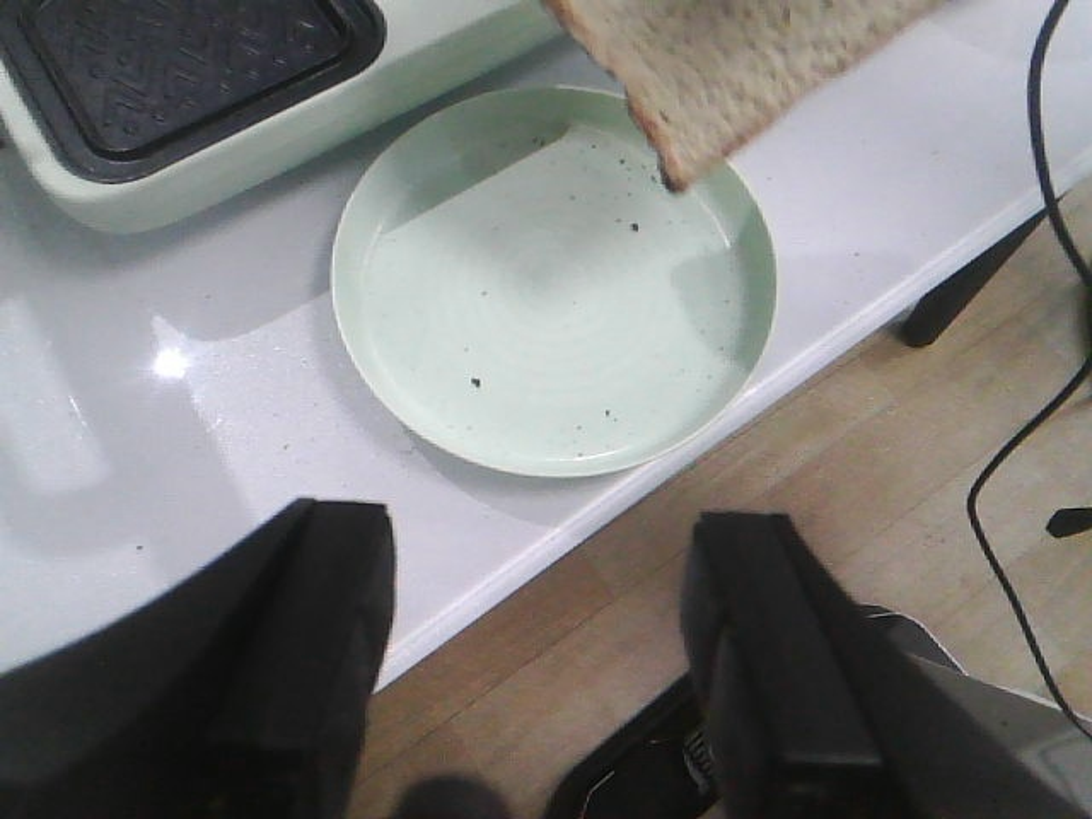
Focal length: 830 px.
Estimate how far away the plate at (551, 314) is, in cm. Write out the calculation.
Physical size ≈ 18.1 cm
Edges: (367, 169), (730, 400)
Size in pixels = √((730 - 367)² + (400 - 169)²) = 430 px
Distance = focal length × physical size / size in pixels = 830 × 18.1 / 430 = 34.9 cm
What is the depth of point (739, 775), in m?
0.086
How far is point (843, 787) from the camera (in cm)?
7.3
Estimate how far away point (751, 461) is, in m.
1.111
